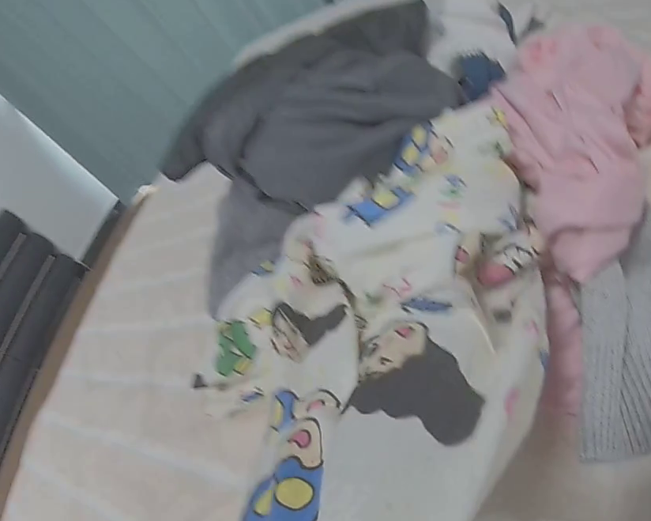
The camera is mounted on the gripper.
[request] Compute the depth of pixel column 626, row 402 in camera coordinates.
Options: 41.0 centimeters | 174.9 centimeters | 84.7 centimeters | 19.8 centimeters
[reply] 19.8 centimeters
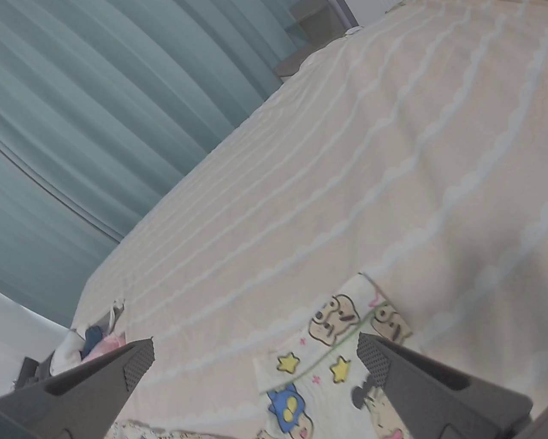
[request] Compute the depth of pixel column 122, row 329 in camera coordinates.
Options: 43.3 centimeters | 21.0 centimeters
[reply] 43.3 centimeters
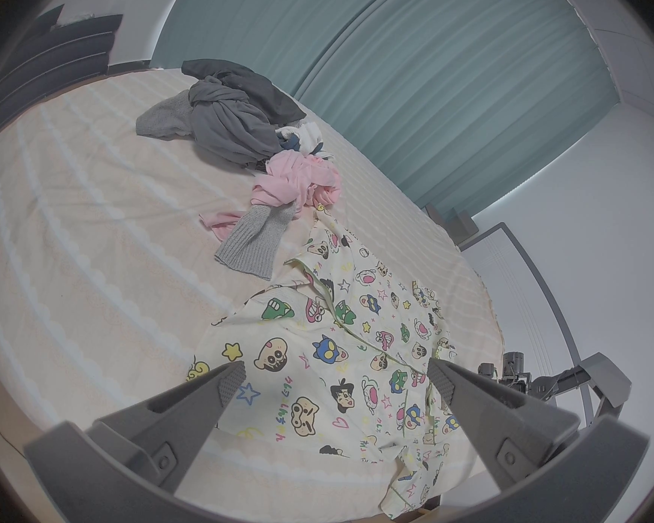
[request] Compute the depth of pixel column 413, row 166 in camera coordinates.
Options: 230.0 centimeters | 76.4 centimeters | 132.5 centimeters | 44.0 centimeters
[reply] 132.5 centimeters
